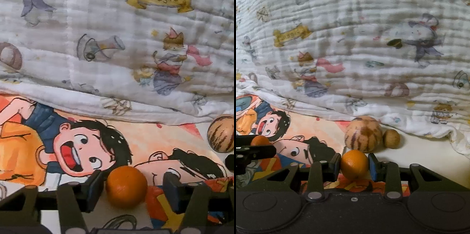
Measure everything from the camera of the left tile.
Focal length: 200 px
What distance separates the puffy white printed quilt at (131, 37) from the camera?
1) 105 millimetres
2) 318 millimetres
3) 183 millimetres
3)
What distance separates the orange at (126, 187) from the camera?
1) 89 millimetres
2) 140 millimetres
2)
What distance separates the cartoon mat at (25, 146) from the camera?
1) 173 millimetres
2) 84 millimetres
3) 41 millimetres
1)
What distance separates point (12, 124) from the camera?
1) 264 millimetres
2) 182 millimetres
2)
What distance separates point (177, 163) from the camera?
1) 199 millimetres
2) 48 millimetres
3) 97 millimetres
1)
